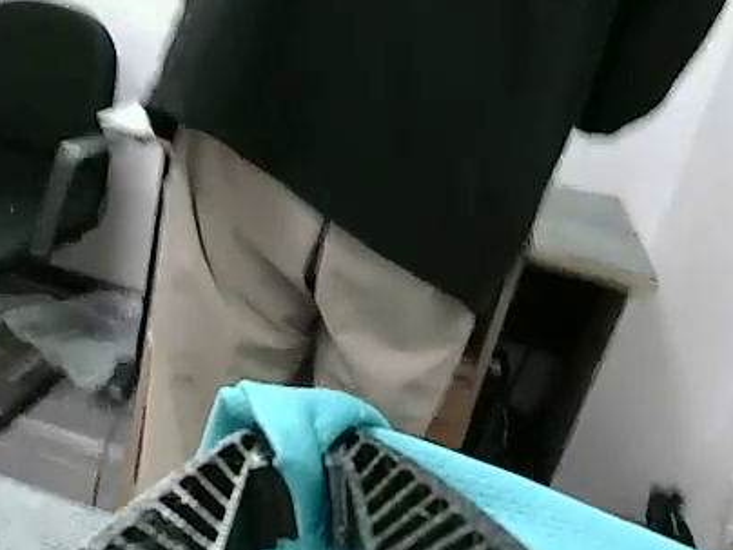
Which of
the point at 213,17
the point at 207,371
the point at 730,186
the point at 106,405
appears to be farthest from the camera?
the point at 106,405

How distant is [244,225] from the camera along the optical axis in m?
0.73

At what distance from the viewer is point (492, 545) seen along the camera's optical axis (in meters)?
0.10

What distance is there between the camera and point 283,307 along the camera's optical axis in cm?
77.3

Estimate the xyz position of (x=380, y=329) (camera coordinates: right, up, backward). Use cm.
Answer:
(1.2, -4.9, -74.8)

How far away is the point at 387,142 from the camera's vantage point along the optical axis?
656mm

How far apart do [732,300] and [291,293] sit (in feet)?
2.92

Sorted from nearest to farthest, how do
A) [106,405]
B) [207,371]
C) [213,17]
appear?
[213,17] < [207,371] < [106,405]

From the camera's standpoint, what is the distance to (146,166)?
2026mm

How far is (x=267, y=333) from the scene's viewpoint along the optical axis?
2.578 feet

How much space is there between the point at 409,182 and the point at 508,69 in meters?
0.11

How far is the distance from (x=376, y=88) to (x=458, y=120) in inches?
2.71

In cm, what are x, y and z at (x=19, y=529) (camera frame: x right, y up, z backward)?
(-27.7, -20.3, -64.8)

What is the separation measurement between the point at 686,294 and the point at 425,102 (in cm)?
99.2

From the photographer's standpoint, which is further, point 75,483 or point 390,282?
point 75,483

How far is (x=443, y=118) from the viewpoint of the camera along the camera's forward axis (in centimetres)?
65.0

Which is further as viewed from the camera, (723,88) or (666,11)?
(723,88)

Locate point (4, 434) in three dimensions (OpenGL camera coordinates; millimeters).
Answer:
(-719, -317, -1617)

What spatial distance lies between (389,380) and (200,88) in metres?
0.31

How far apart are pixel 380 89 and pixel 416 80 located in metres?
0.03

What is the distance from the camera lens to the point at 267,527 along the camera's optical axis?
11.7 cm

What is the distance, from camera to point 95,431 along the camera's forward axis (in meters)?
1.69

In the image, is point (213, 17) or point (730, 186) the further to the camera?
point (730, 186)
